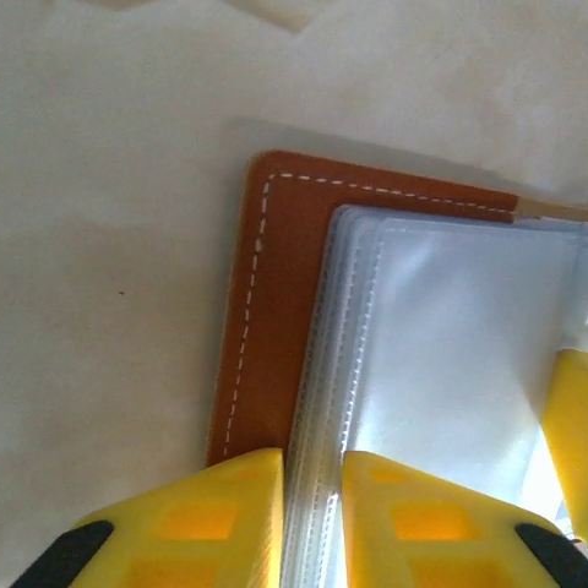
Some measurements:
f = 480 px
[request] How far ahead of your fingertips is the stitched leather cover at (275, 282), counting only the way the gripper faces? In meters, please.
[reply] 0.005 m
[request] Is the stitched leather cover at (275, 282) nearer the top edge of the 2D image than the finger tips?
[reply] yes
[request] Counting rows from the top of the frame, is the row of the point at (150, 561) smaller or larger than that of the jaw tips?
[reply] larger
